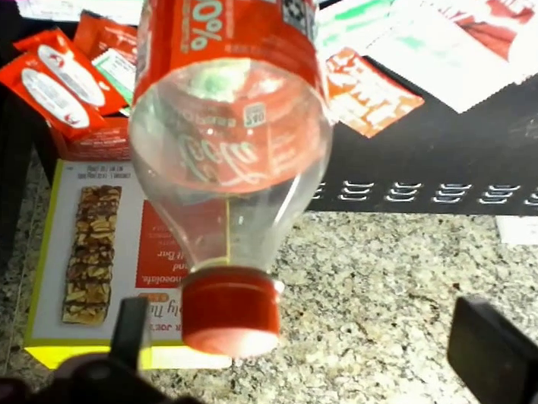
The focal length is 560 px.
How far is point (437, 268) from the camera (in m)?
0.581
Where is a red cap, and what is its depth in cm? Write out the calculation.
Position in the image: (230, 294)
Opposite edges: (182, 311), (278, 313)
Span in pixels = sqrt((278 - 182)**2 + (313 - 311)**2) = 96 px
Actual span ~ 2.8 cm
Distance = focal length * actual span / span in pixels = 560 * 2.8 / 96 = 16.3 cm
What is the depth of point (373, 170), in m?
0.446
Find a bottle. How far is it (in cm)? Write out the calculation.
Position in the image: (230, 132)
Opposite edges: (136, 173), (323, 173)
Span in pixels = 323 - 136 = 187 px
Actual span ~ 6.1 cm
Distance = focal length * actual span / span in pixels = 560 * 6.1 / 187 = 18.3 cm
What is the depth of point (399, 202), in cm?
48.6
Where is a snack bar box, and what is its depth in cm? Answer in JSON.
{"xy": [112, 259], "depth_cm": 39.6}
